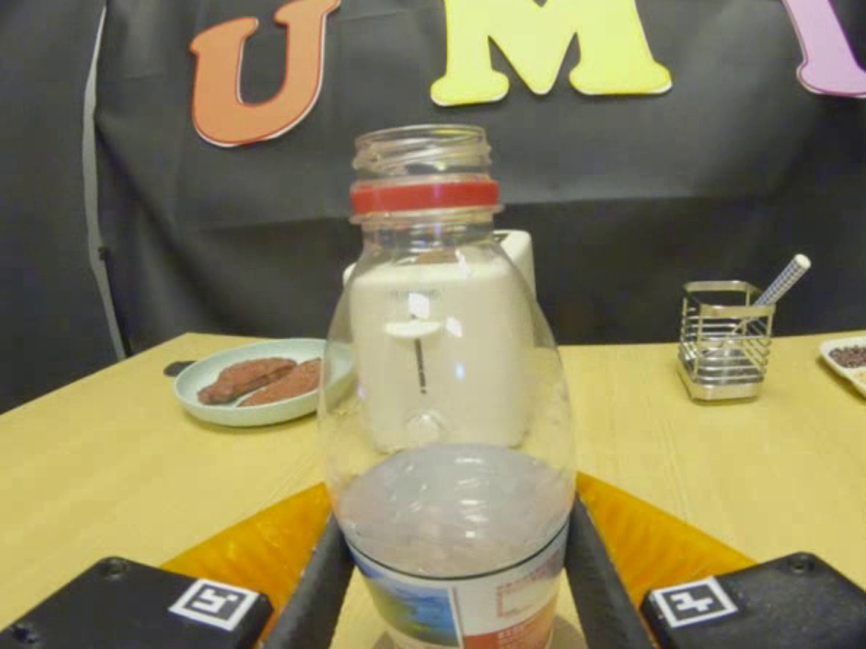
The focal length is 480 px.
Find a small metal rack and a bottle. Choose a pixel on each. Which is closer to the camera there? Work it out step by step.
Small metal rack: pixel (710, 349), depth ≈ 39.9 cm
Bottle: pixel (446, 427), depth ≈ 9.3 cm
Compare the depths: 9.3 < 39.9
Answer: bottle
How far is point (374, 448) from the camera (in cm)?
9.6
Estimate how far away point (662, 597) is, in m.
0.066
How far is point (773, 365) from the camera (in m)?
0.423
